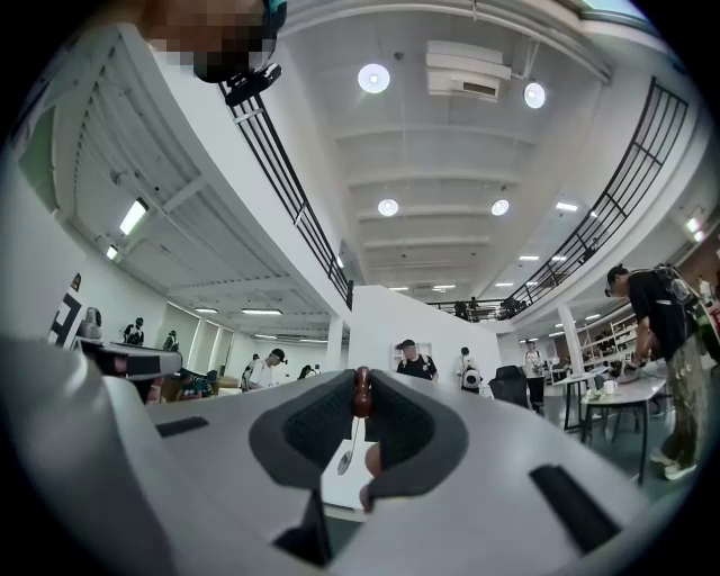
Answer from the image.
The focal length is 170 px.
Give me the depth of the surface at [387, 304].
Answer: 512.2 cm or so.
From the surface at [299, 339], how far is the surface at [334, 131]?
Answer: They're about 772.0 cm apart.
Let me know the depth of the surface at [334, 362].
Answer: 363.2 cm from the camera.
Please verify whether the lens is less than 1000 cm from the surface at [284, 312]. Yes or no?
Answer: yes
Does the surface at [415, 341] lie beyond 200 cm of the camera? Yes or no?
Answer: yes
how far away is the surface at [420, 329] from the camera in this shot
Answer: 455.2 cm from the camera.
